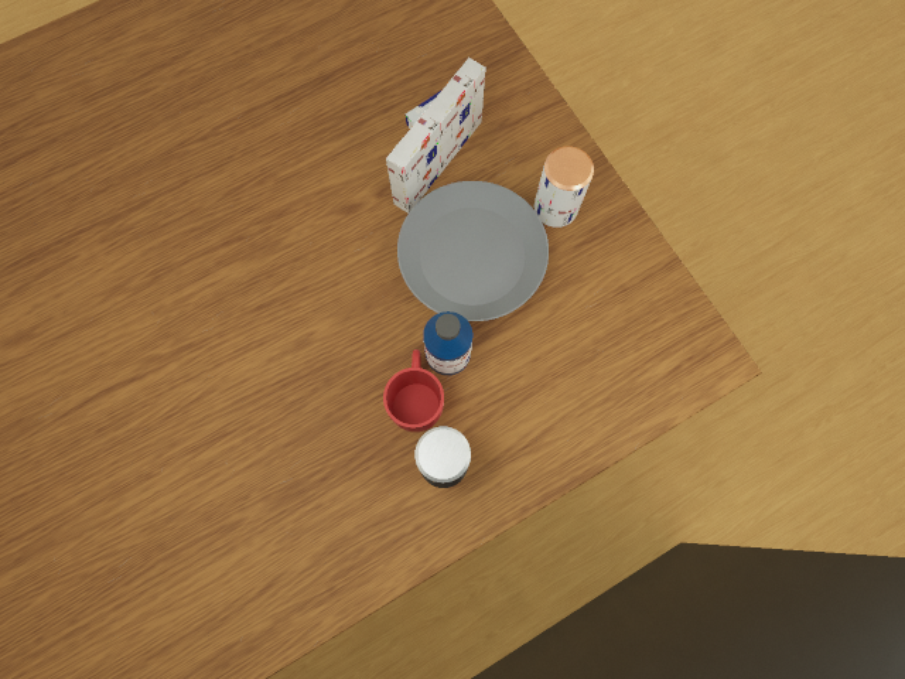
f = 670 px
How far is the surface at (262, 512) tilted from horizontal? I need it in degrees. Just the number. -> 0
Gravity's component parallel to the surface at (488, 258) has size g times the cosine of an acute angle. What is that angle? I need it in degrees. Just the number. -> 90
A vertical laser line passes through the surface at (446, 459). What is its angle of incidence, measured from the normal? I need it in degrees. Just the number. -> 0
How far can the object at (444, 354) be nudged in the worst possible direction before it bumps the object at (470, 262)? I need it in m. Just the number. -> 0.01
